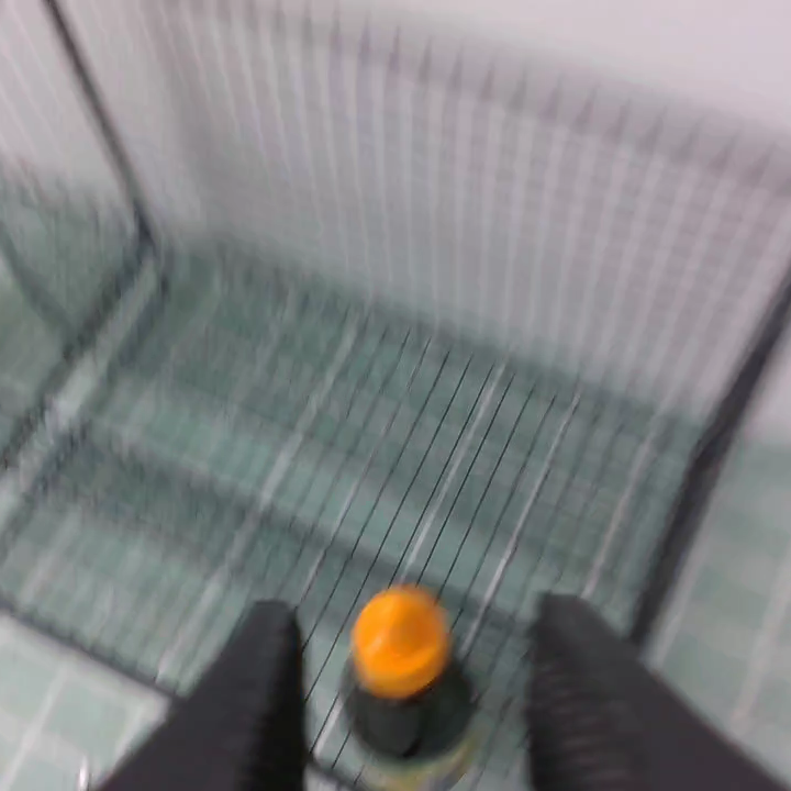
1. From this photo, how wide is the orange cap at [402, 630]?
3.5 cm
